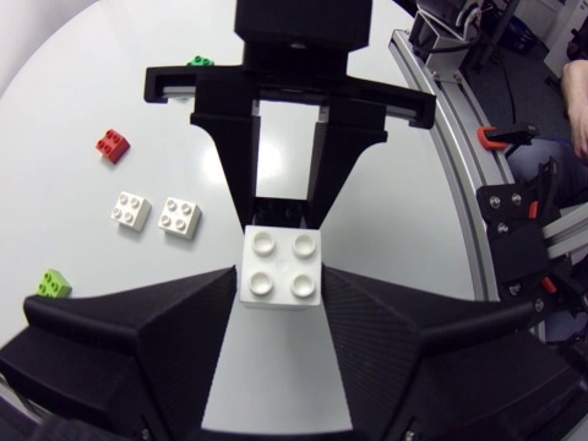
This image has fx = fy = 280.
Between the surface at [424, 44] and the surface at [227, 168], which is nearer the lens? surface at [227, 168]
